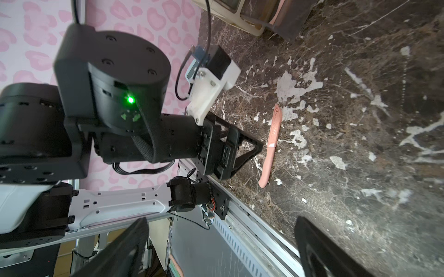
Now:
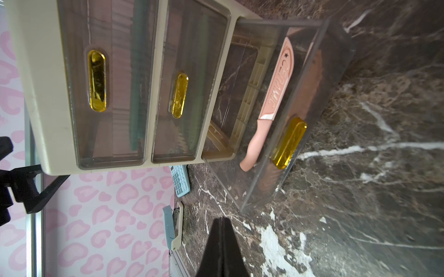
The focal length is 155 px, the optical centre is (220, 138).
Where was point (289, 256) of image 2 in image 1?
[299, 82]
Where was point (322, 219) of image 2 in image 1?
[330, 36]
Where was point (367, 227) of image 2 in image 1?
[361, 21]
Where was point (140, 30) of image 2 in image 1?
out of view
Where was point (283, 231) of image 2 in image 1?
[297, 67]
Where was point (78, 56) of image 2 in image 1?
out of view
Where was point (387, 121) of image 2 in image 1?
out of view
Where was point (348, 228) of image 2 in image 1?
[348, 30]
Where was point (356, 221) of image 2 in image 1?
[354, 22]
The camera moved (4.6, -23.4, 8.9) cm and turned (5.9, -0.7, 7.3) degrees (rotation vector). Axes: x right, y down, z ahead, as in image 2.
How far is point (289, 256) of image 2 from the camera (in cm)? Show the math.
Match in image 1: (299, 82)
Lens distortion: small, but non-square pixels can throw off triangulation
Estimated depth ≈ 20.9 cm
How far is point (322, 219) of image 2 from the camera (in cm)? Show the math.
Match in image 1: (330, 36)
Lens distortion: small, but non-square pixels can throw off triangulation
Estimated depth ≈ 17.5 cm
